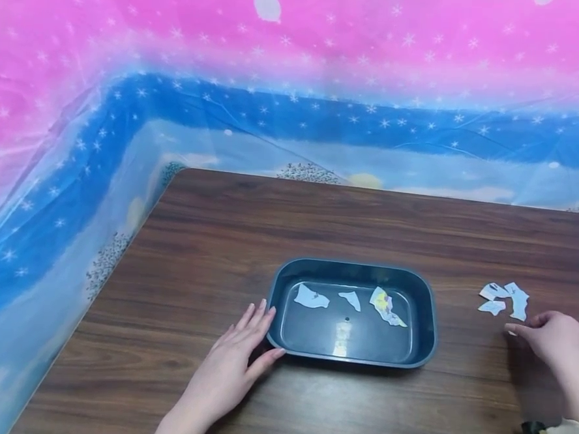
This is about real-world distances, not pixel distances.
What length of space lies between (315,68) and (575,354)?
1.847ft

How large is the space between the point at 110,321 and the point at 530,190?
817 mm

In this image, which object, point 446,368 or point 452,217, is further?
point 452,217

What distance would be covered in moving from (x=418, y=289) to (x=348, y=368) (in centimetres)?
18.3

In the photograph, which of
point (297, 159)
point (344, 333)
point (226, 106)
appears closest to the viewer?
point (344, 333)

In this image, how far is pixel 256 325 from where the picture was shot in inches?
17.58

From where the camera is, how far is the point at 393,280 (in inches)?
21.64

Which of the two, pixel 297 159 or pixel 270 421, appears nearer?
pixel 270 421

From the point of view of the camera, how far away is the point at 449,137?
1.879 ft

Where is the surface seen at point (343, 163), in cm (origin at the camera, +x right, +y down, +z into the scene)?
(11.3, -12.3, 67.1)

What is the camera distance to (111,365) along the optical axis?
486 millimetres

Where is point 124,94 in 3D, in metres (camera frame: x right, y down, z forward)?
(-0.286, -0.238, 0.610)

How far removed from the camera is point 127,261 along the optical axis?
0.605 m

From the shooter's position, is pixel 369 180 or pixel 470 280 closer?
pixel 470 280

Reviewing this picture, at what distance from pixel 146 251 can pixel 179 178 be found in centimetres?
20.6

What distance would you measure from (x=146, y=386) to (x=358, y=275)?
0.361 metres

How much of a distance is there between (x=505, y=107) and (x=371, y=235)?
332mm

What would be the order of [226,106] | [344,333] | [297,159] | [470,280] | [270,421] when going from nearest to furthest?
[270,421]
[344,333]
[470,280]
[226,106]
[297,159]

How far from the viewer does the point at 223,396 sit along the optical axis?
1.229 ft

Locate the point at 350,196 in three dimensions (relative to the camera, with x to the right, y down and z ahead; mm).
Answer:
(135, -49, 700)

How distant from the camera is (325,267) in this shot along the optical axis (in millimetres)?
568

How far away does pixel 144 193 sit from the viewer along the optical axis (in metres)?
0.692

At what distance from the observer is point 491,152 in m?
0.583
